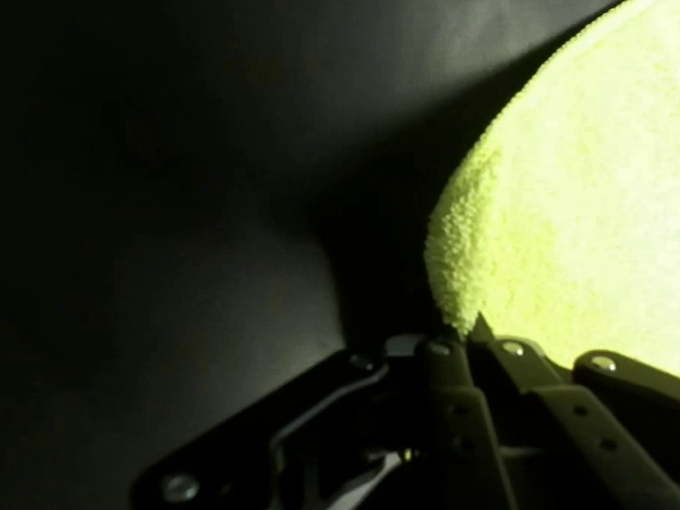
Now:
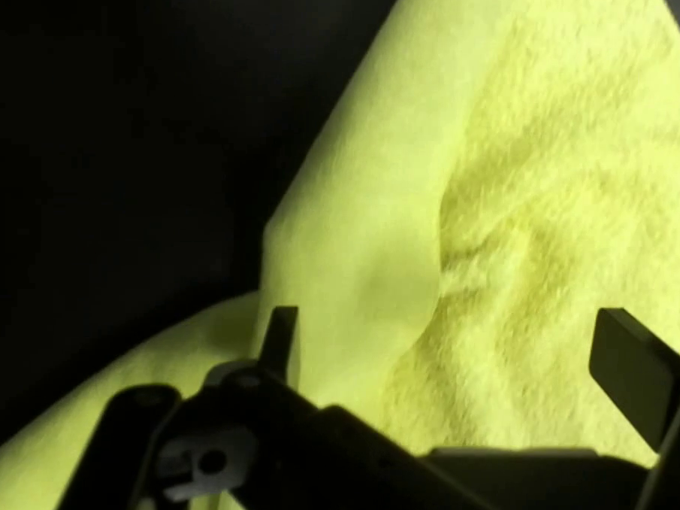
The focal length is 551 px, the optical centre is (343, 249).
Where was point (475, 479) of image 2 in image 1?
on the gripper
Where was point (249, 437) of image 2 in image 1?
on the gripper
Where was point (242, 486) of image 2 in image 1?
on the gripper
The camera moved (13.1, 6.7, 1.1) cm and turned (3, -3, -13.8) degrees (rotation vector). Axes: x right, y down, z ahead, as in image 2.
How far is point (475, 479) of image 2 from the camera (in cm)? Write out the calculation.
Same point in image 1: it moves with the camera, so can't triangulate
Depth by eye ≈ 8.9 cm
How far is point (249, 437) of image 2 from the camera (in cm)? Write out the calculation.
Same point in image 1: it moves with the camera, so can't triangulate
Depth by eye ≈ 10.3 cm
